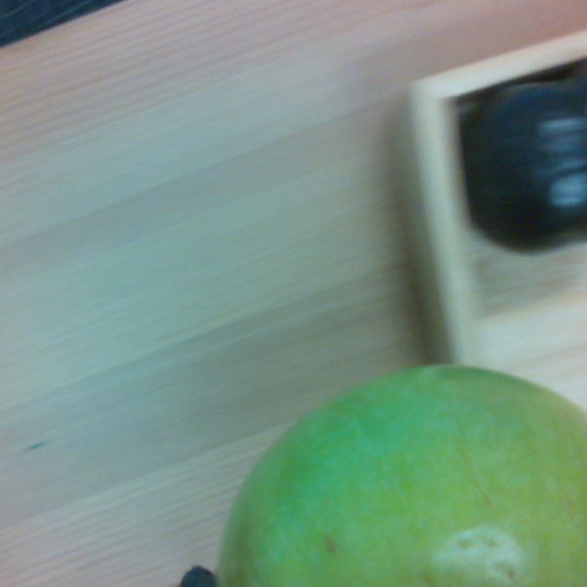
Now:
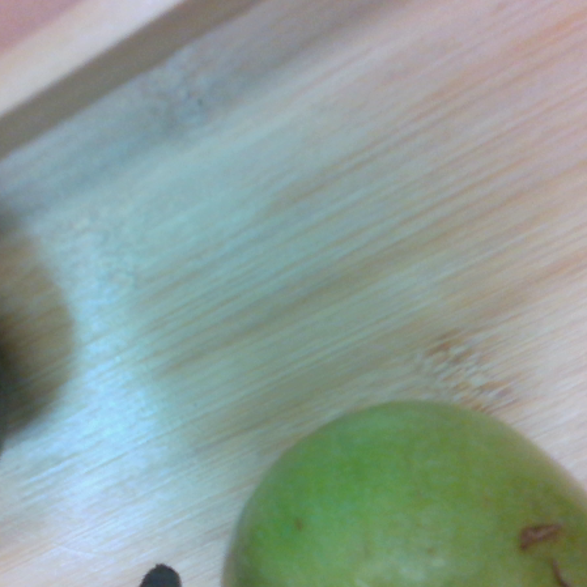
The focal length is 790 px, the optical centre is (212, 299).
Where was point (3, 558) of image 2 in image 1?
[524, 313]
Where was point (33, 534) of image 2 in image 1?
[550, 299]
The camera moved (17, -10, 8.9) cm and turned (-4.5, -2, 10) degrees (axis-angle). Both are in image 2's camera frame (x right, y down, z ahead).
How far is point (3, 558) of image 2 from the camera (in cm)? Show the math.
Match in image 1: (524, 313)
Lens distortion: small
With the camera's turn undone = (524, 313) rotated by (4.5, 2, -10) degrees = (550, 193)
Disparity in x = 550 - 3 = 547 px
Pixels from centre = 550 - 212 = 338 px
Depth = (focal length × move right - pixels from centre × move ahead) / disparity = (790 × 17 - 338 × 8.9) / 547 = (13430 - 3008.2) / 547 = 10421.8 / 547 = 19.1 cm
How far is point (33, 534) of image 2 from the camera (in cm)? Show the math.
Match in image 1: (550, 299)
Lens distortion: small
With the camera's turn undone = (550, 299) rotated by (4.5, 2, -10) degrees = (574, 174)
Disparity in x = 574 - 33 = 541 px
Pixels from centre = 574 - 212 = 362 px
Depth = (focal length × move right - pixels from centre × move ahead) / disparity = (790 × 17 - 362 × 8.9) / 541 = (13430 - 3221.8) / 541 = 10208.2 / 541 = 18.9 cm
